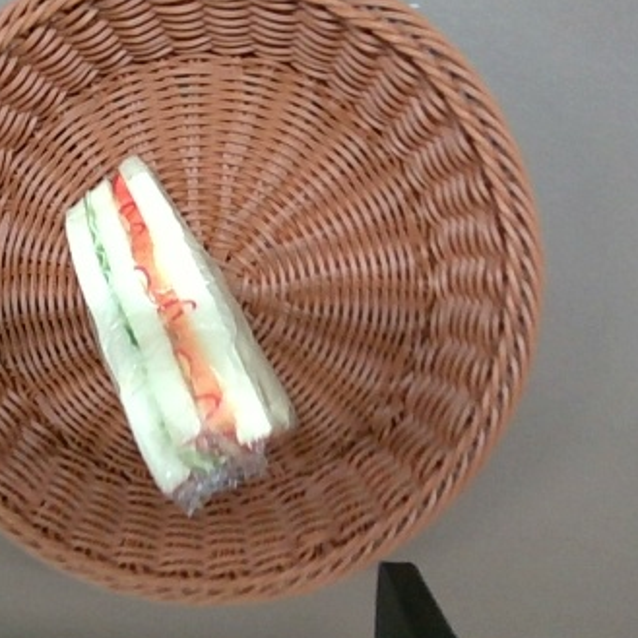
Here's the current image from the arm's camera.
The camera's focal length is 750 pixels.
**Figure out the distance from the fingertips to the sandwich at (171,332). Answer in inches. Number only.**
5.5

